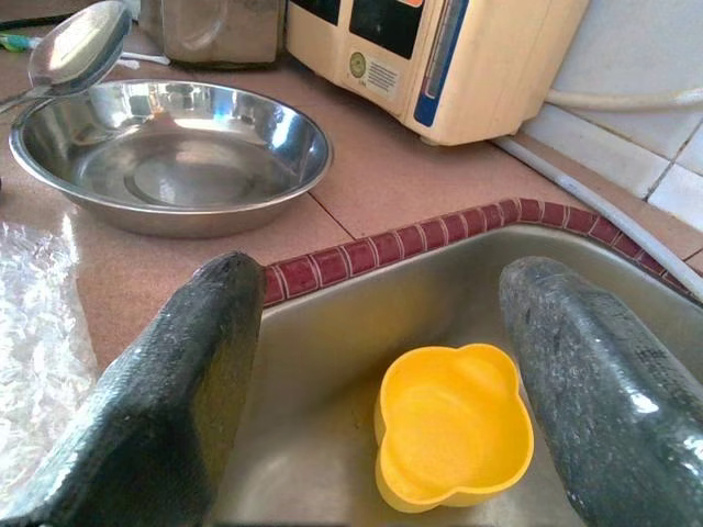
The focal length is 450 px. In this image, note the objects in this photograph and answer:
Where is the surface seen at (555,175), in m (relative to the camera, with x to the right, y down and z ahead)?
(0.164, -0.067, 0.355)

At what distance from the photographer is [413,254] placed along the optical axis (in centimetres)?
26.8

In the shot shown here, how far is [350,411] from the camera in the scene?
12.39 inches

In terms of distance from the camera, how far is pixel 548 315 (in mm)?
77

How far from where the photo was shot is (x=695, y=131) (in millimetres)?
332

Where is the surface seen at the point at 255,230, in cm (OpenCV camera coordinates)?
(-5.4, -1.5, 24.3)

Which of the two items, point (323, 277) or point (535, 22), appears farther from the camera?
point (535, 22)

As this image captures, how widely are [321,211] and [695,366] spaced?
0.265m

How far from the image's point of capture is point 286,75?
43.4 cm

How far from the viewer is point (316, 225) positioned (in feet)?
0.847

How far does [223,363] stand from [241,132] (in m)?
0.263

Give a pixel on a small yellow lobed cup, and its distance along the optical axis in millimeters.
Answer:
[453,425], 310 millimeters

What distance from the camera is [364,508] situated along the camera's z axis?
27.4cm

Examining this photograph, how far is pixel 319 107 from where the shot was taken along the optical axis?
0.393 metres

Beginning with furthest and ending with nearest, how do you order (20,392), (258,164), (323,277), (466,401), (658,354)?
(466,401) > (258,164) > (323,277) > (20,392) > (658,354)

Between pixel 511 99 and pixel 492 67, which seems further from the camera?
pixel 511 99

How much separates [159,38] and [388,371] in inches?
13.90

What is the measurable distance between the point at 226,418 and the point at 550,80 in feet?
1.339
